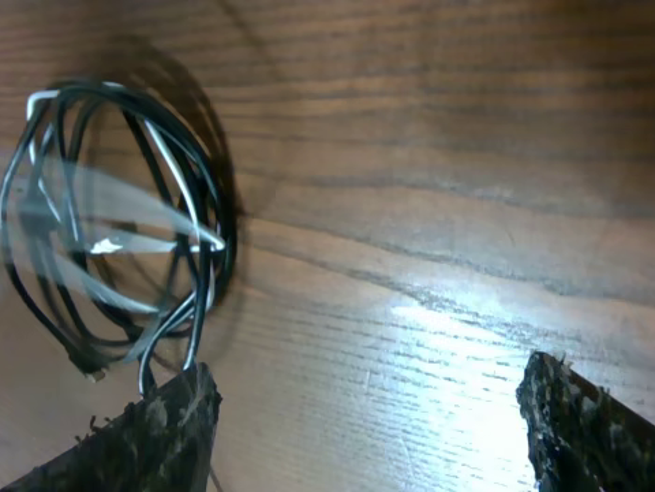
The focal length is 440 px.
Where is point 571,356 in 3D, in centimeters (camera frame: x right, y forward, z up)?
(8.1, 14.1, -3.6)

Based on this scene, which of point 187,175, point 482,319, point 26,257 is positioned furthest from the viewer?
point 26,257

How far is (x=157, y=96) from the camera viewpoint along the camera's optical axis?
20.4 cm

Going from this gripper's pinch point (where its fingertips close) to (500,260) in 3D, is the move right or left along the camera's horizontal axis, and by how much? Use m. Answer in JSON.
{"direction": "right", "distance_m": 0.051}

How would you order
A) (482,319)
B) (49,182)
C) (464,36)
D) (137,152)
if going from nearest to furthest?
(464,36)
(482,319)
(137,152)
(49,182)

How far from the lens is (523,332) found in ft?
0.482

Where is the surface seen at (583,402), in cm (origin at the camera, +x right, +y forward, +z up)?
(4.4, 7.2, -2.7)

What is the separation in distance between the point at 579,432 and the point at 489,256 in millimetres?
79

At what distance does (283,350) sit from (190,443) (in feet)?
0.380

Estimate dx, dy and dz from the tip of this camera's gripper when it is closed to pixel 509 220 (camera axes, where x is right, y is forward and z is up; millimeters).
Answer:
(53, 45, 43)

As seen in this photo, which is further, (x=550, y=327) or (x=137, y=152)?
(x=137, y=152)

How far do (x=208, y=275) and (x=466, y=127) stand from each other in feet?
0.422

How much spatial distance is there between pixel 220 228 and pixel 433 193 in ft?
0.319

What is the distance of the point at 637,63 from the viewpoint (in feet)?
0.369

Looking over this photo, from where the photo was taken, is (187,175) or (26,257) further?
(26,257)

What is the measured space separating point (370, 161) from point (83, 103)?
158mm

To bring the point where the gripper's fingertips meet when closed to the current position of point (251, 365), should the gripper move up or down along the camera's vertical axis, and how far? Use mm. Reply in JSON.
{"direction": "down", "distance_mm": 24}

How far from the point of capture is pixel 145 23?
0.647 ft

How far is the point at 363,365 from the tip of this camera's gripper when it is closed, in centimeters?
9.2

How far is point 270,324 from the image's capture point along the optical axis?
205mm

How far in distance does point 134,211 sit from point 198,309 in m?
0.066

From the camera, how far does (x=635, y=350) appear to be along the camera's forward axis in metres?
0.130

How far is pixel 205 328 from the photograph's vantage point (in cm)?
22.9

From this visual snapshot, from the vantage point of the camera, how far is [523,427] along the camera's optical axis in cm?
15.6

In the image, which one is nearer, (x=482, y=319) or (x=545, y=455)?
(x=545, y=455)

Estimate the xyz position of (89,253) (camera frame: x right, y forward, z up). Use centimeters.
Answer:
(-13.5, 26.2, -0.4)

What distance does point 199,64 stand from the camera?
0.188 metres
